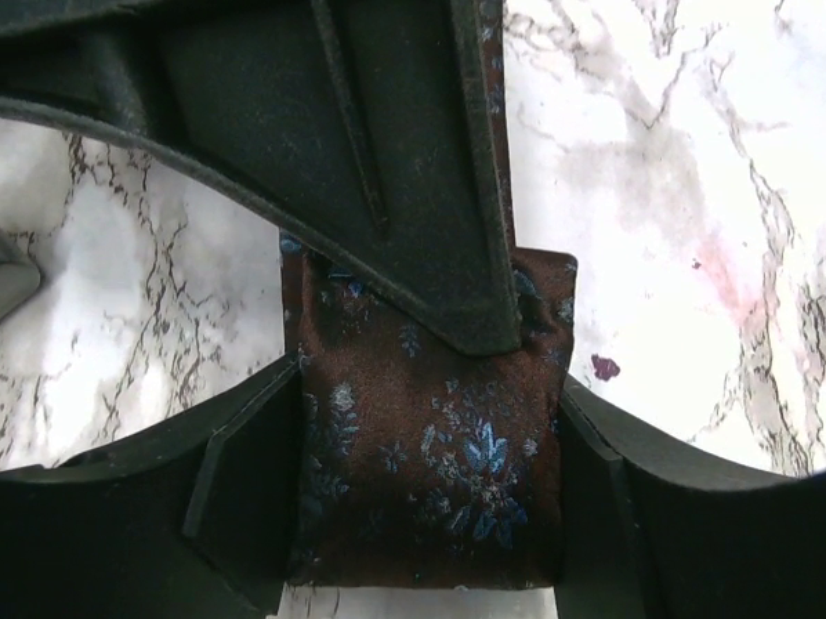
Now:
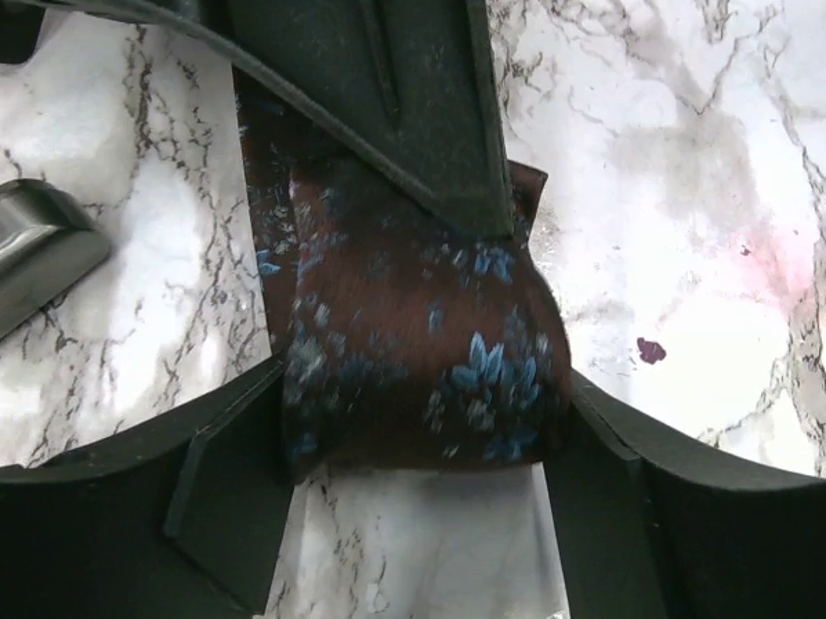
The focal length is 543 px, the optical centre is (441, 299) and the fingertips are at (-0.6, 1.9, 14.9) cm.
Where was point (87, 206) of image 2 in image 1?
[18, 236]
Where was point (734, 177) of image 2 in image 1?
[683, 190]
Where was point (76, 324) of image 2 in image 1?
[7, 359]
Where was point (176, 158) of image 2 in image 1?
[113, 182]
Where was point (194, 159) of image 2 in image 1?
[132, 183]
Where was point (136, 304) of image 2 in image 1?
[72, 337]
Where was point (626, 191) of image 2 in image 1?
[578, 207]
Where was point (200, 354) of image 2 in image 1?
[142, 387]
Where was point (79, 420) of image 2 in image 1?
[10, 462]
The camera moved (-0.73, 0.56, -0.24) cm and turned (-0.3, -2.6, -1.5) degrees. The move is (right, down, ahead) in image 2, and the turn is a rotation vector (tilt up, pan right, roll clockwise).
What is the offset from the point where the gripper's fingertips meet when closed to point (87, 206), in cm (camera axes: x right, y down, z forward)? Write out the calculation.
Match in image 1: (18, 236)
Lens distortion: small
Without the rotation = (18, 236) rotated by (0.3, 2.6, 1.5) degrees = (58, 225)
Shift in x = 58 − 87 = -29 px
Pixels from centre = 58 − 441 = -383 px
Depth = (focal length × move right − pixels from centre × move ahead) ÷ shift = (543 × (-0.73) − (-383) × (-0.24)) ÷ (-29) = (-396.39 − 91.92) ÷ (-29) = -488.31 ÷ (-29) = 16.8 cm
Right of the camera = (x − centre x) × depth ÷ focal length = (87 − 441) × 16.8 ÷ 543 = -11.0 cm
Down from the camera = (y − centre y) × depth ÷ focal length = (206 − 299) × 16.8 ÷ 543 = -2.9 cm
Offset = (right, down, depth) − fingertips = (-11.0, -2.9, 16.8) − (-0.6, 1.9, 14.9) = (-10.4, -4.8, 1.9) cm
If I closed now, would that point be between the fingertips? no
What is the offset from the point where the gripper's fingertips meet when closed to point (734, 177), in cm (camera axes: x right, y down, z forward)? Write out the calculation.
Match in image 1: (683, 190)
Lens distortion: small
Without the rotation = (683, 190) rotated by (0.3, 2.6, 1.5) degrees = (716, 191)
Shift in x = 716 − 734 = -18 px
Pixels from centre = 716 − 441 = 275 px
Depth = (focal length × move right − pixels from centre × move ahead) ÷ shift = (543 × (-0.73) − 275 × (-0.24)) ÷ (-18) = (-396.39 − (-66)) ÷ (-18) = -330.39 ÷ (-18) = 18.4 cm
Right of the camera ≈ 10.1 cm
Down from the camera ≈ -4.2 cm
Offset = (right, down, depth) − fingertips = (10.1, -4.2, 18.4) − (-0.6, 1.9, 14.9) = (10.7, -6.1, 3.5) cm
If I closed now, would that point be between the fingertips? no
